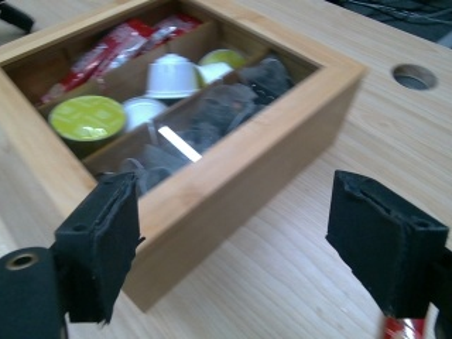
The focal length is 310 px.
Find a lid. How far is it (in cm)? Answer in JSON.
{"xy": [86, 119], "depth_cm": 22.5}
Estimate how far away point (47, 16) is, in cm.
46.0
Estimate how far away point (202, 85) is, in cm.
26.3
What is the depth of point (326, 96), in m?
0.220
